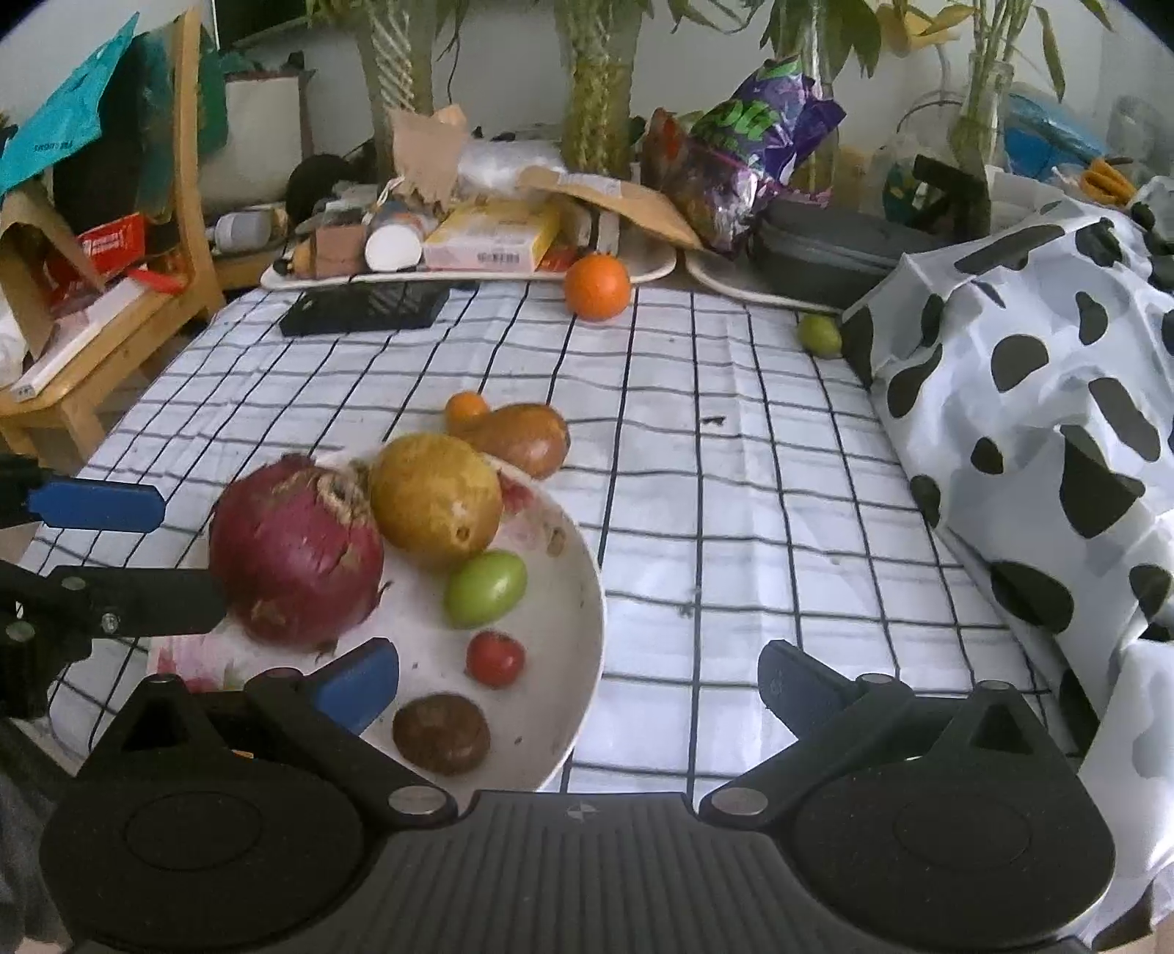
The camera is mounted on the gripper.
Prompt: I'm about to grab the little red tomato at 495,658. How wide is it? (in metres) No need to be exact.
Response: About 0.02 metres

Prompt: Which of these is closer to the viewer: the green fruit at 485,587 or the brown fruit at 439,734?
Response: The brown fruit

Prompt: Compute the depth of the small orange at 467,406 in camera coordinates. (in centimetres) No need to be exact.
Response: About 30 centimetres

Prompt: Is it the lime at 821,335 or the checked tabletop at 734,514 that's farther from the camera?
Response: The lime

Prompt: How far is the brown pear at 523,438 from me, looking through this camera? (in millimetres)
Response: About 268 millimetres

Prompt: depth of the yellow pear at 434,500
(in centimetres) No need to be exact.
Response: About 21 centimetres

